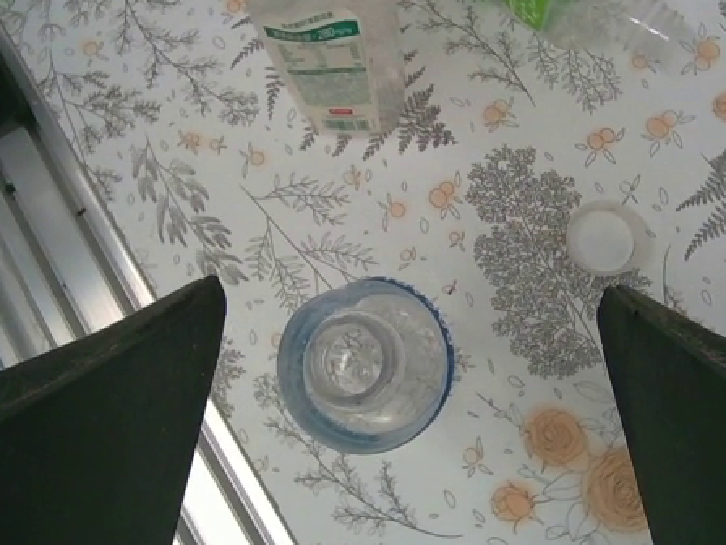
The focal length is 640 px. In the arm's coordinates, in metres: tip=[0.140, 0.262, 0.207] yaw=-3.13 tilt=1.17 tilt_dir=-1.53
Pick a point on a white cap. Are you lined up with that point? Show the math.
White cap: pixel (606, 239)
Spot straight below the gripper: (437, 362)
Gap right in the image ≈ 0.093 m
Gap up in the image ≈ 0.066 m
Image right, in the arm's axes = (cos(yaw), sin(yaw)) = (cos(-3.13), sin(-3.13)) = (-1.000, -0.012)
Image up, in the arm's axes = (-sin(yaw), cos(yaw)) = (0.012, -1.000)
Move = gap right × image right + gap up × image up = 0.093 × (-1.000, -0.012) + 0.066 × (0.012, -1.000) = (-0.092, -0.067) m
Goal = tip + move = (0.140, 0.262) + (-0.092, -0.067) = (0.048, 0.195) m
Length of the move = √((-0.092)² + (-0.067)²) = 0.114 m
Lined up (within 0.02 m)? 0.114 ≥ 0.02, so no
